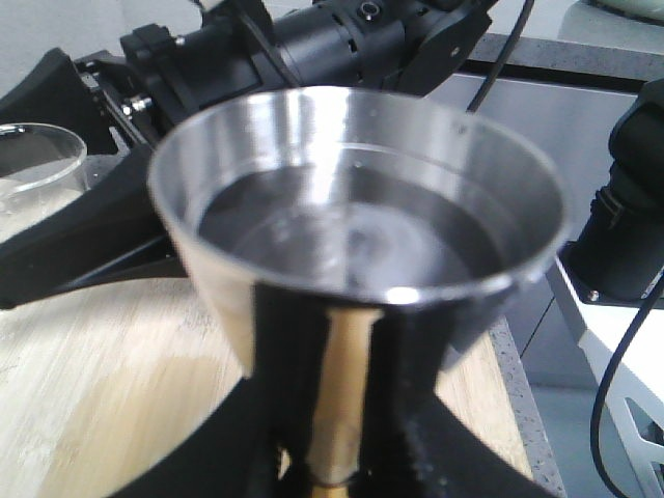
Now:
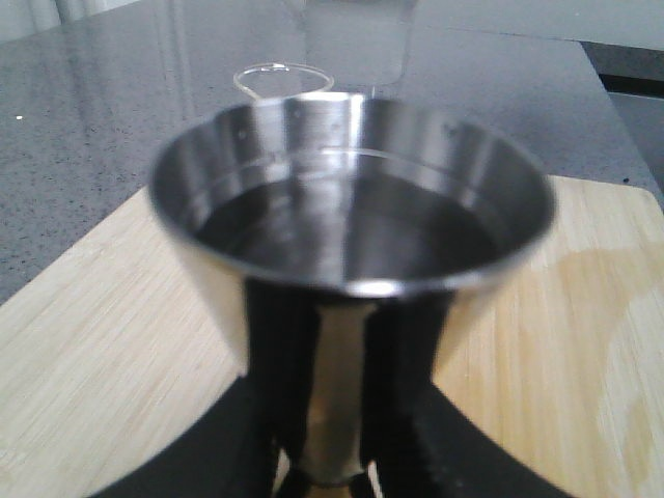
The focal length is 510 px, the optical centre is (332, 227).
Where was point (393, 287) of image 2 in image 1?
moved
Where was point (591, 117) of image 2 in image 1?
hidden
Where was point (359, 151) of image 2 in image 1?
moved
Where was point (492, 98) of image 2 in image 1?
hidden
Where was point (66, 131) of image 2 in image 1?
out of view
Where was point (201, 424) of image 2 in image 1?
on the gripper
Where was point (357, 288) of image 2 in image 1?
moved
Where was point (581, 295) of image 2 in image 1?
hidden
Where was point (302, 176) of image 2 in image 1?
moved
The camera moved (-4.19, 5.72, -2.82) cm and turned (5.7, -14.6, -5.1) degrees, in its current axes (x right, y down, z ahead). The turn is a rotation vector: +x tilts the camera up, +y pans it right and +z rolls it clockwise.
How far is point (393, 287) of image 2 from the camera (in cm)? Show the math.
In image 1: it moved, so can't triangulate
Depth ≈ 4.9 cm
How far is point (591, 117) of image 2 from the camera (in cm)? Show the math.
In image 1: hidden, so can't triangulate
Depth ≈ 45.0 cm
